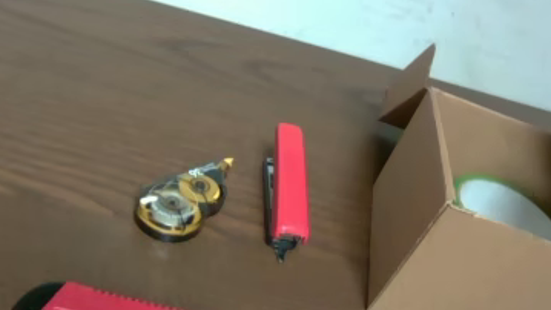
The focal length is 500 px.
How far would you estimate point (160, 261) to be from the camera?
0.294m

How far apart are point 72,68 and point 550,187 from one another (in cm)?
39.8

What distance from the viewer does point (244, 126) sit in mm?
437

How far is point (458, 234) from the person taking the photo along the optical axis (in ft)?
0.869

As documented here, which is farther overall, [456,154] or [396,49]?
[396,49]

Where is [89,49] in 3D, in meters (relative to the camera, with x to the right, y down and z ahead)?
(-0.172, -0.097, 0.454)

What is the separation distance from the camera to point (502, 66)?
0.656 metres

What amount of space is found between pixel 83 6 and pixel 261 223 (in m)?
0.327

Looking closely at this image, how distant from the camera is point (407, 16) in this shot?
1.999 feet

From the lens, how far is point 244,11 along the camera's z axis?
596 millimetres

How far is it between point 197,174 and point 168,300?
0.097 m

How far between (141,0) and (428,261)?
0.445 m

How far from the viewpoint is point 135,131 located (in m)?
0.383

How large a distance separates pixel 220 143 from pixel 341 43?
11.14 inches

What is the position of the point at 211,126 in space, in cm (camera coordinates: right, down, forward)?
(-5.5, -2.4, 42.1)

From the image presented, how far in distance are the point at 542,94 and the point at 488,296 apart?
19.21 inches

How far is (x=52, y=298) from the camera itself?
23.5 cm

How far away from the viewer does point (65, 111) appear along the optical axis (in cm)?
37.6

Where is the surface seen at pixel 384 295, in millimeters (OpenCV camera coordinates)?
(66, 86, 304)

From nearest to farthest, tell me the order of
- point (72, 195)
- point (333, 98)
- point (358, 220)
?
point (72, 195)
point (358, 220)
point (333, 98)

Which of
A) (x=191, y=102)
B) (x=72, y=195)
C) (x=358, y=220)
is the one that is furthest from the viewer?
(x=191, y=102)

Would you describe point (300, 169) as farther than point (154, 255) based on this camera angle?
Yes
